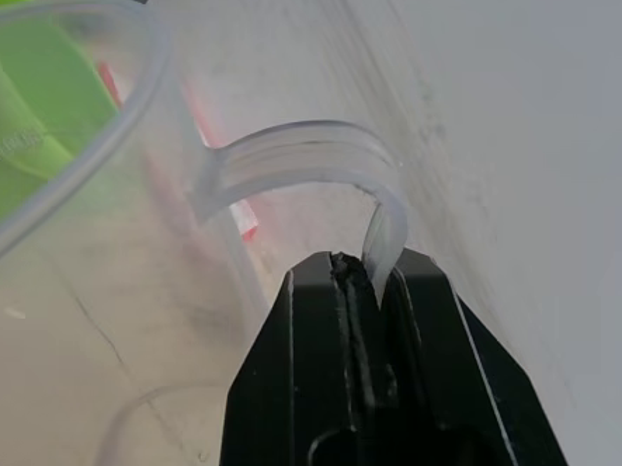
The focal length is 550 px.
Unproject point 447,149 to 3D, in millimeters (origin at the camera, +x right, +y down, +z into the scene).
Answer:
(170, -104, 696)

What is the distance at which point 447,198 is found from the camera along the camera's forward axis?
712 millimetres

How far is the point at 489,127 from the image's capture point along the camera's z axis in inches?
26.67

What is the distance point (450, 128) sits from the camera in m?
0.689

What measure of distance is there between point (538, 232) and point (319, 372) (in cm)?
70.2

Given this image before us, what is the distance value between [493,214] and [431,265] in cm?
66.8

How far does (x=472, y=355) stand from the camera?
63 mm

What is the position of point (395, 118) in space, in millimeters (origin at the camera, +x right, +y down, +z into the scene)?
(105, -142, 700)

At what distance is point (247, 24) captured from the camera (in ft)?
2.242

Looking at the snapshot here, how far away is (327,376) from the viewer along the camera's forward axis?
0.061 m

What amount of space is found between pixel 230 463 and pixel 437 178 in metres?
0.680

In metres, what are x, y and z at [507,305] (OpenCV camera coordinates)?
(0.263, 0.097, 0.731)

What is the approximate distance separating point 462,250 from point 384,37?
0.936 ft

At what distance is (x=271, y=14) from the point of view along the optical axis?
2.234 feet

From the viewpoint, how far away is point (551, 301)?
2.353 feet

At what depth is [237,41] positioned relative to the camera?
68.8 centimetres
